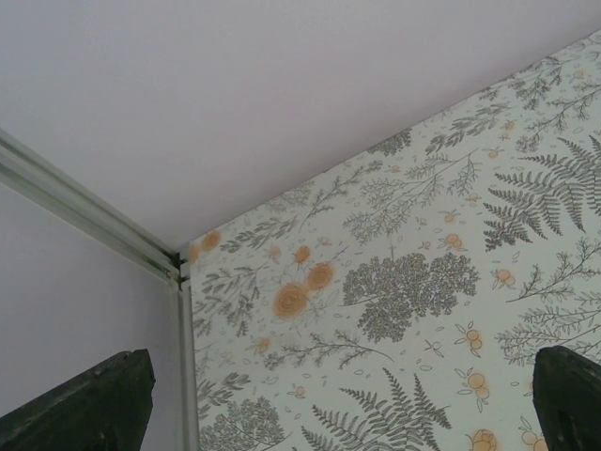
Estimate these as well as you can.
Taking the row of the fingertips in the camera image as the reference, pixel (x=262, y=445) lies below it.
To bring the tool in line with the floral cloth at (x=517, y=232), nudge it right.
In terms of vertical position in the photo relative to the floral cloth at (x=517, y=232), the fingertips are further down.
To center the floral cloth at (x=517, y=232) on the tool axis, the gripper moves 16.4 centimeters to the right and 9.2 centimeters down.
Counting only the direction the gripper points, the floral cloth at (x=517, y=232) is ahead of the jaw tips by 26.4 centimeters.
